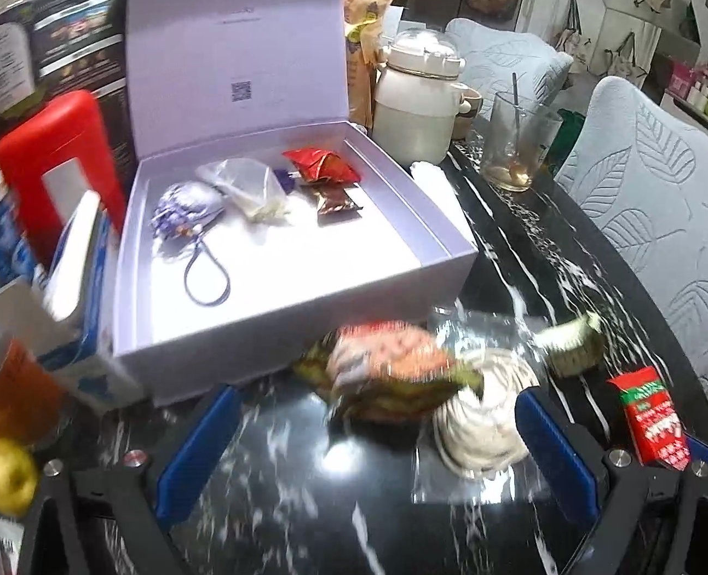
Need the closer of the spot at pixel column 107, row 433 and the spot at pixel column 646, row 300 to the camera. the spot at pixel column 107, row 433
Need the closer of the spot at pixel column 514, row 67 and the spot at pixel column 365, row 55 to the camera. the spot at pixel column 365, row 55
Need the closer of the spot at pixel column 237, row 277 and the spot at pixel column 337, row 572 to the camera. the spot at pixel column 337, row 572
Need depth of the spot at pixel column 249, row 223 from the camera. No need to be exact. 29 cm
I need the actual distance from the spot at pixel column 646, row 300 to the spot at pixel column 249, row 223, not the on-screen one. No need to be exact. 43 cm
